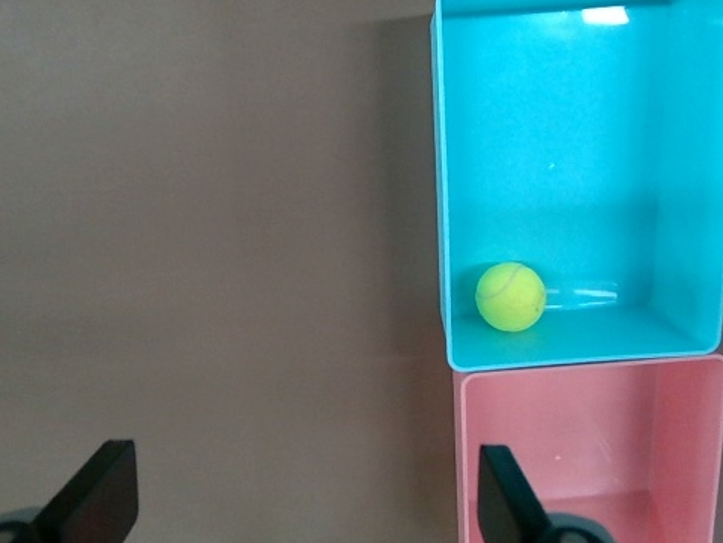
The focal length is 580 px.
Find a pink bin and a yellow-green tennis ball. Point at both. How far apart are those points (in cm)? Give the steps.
Pink bin: pixel (615, 442), depth: about 62.8 cm
Yellow-green tennis ball: pixel (508, 295), depth: about 55.3 cm
Gap across the image: about 21.6 cm
Depth gap = 62.8 - 55.3 = 7.5 cm
Total distance = sqrt(gap across the image^2 + depth gap^2) = sqrt(21.6^2 + 7.5^2) = 22.9 cm
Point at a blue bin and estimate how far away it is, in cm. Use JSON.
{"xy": [589, 89], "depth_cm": 54.5}
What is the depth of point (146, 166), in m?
0.560
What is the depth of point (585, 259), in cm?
58.6
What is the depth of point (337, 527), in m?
0.659
